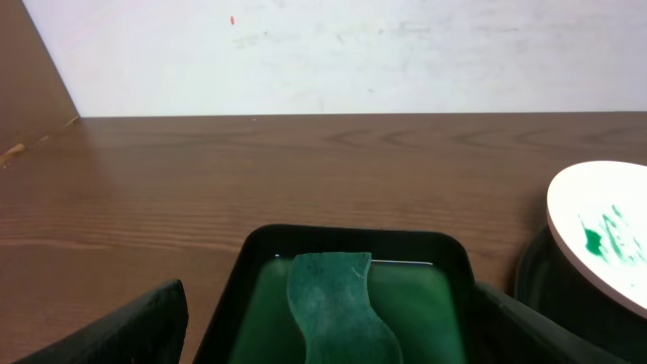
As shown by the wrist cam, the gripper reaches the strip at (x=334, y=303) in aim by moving down.
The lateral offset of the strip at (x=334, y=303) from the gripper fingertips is 0.8 cm right.
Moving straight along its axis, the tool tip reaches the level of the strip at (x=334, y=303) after 10.8 cm.
